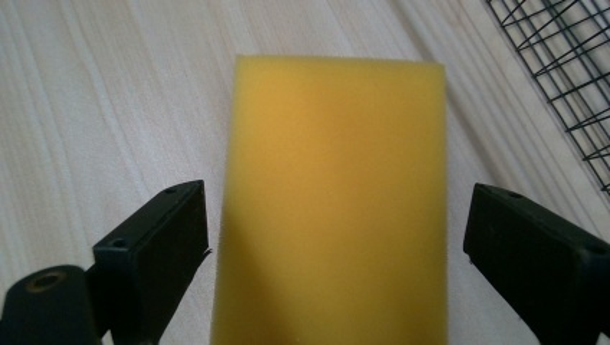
Query: Depth check: is the spot at pixel x=524, y=268 in front of the spot at pixel x=48, y=151 from the camera's point of view?
Result: Yes.
Query: What's the distance from my viewpoint to the spot at pixel x=112, y=114? Reply in plain English.
Result: By my estimate, the spot at pixel x=112, y=114 is 5.2 inches from the camera.
Query: Could you work out the distance between the spot at pixel x=524, y=268 and the spot at pixel x=112, y=114? Reply in plain English.
Result: The 3D distance between the spot at pixel x=524, y=268 and the spot at pixel x=112, y=114 comes to 6.0 inches.
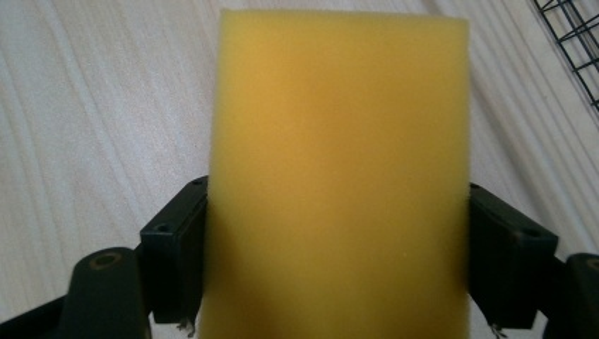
Query: Depth check: is the spot at pixel x=223, y=266 in front of the spot at pixel x=175, y=54 from the camera's point of view?
Result: Yes.
Query: What's the distance from my viewpoint to the spot at pixel x=85, y=136? Reply in plain English.
Result: By my estimate, the spot at pixel x=85, y=136 is 4.4 inches from the camera.
Query: Could you work out the distance between the spot at pixel x=154, y=171 and the spot at pixel x=223, y=266? Reply in plain English.
Result: The 3D distance between the spot at pixel x=154, y=171 and the spot at pixel x=223, y=266 comes to 2.1 inches.
